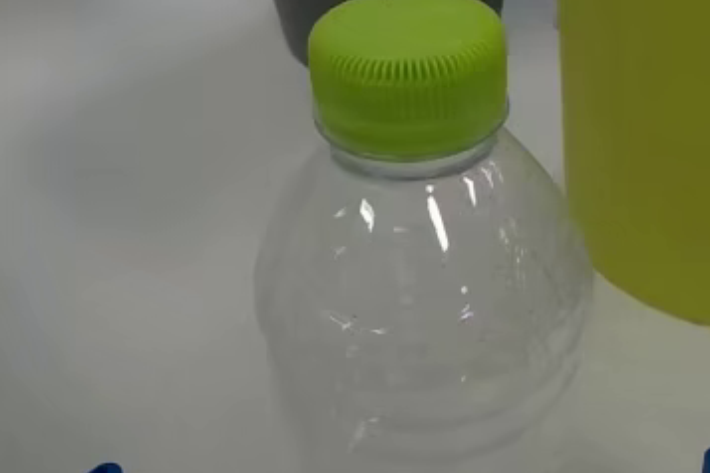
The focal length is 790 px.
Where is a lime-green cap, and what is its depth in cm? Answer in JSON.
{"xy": [400, 76], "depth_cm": 11.2}
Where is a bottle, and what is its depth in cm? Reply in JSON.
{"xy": [420, 311], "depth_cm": 12.9}
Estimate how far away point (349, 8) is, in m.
0.124
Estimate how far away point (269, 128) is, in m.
0.487
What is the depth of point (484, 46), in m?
0.115
